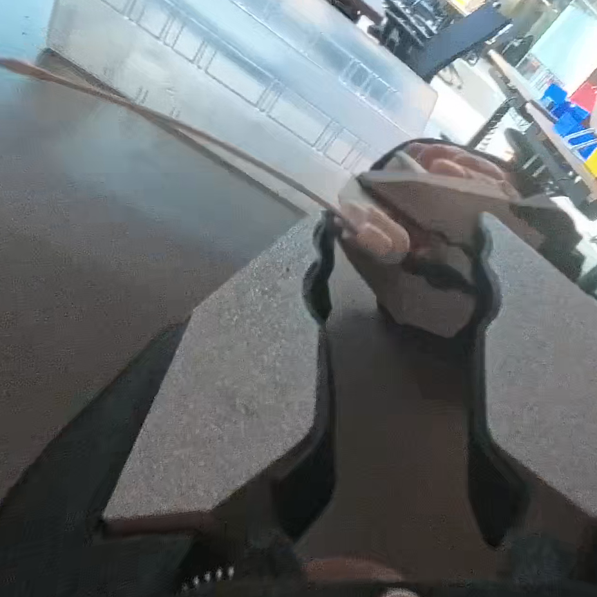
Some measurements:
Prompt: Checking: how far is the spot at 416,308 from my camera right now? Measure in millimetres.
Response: About 199 mm from the camera.

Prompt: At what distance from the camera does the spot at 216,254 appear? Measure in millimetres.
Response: Its depth is about 325 mm.

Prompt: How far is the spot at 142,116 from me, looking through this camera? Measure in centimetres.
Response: It's about 38.1 cm away.

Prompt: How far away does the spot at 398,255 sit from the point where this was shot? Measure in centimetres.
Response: Roughly 15.9 cm from the viewpoint.

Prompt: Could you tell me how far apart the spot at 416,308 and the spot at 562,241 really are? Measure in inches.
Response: My estimate is 3.0 in.

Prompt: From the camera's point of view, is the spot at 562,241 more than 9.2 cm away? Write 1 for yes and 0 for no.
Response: 1

